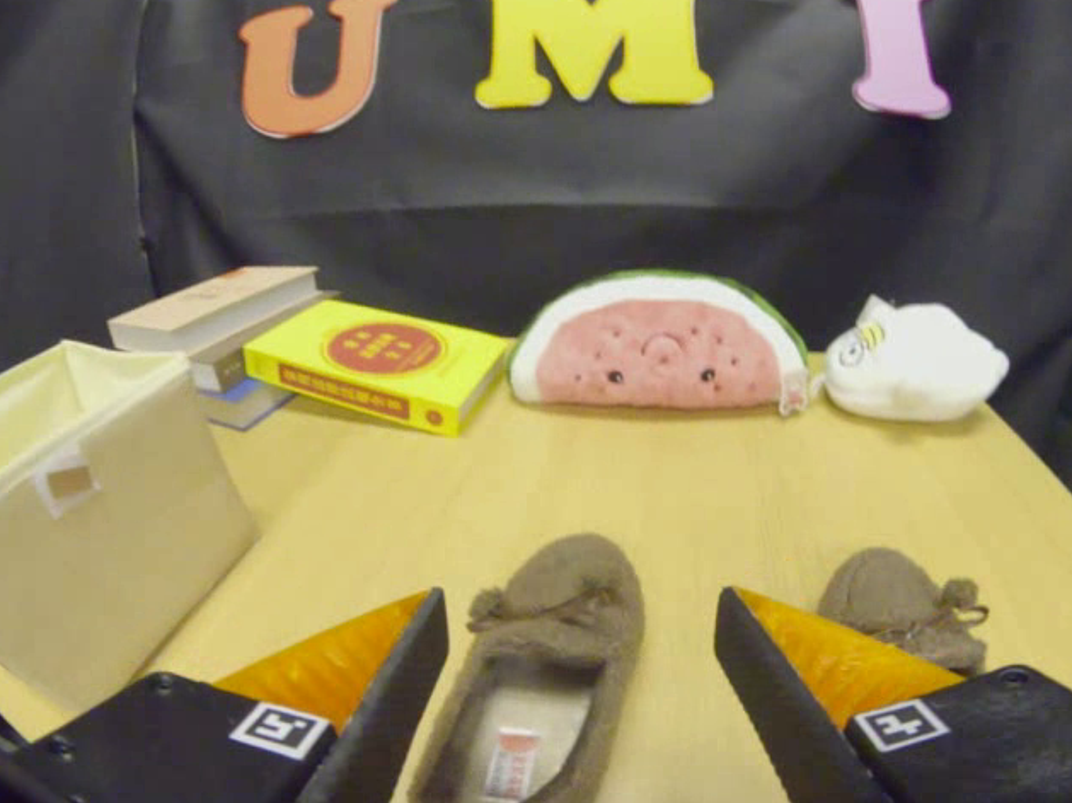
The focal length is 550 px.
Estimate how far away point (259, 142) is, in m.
0.802
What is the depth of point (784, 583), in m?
0.317
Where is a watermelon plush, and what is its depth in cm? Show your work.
Pixel: (660, 336)
Opposite edges: (522, 332), (804, 346)
Apparent span = √((804 - 522)² + (346 - 332)²) = 282 px
Physical span ≈ 28.7 cm
Distance from the camera = focal length × physical span / apparent span = 550 × 28.7 / 282 = 56.0 cm
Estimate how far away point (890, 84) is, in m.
0.662
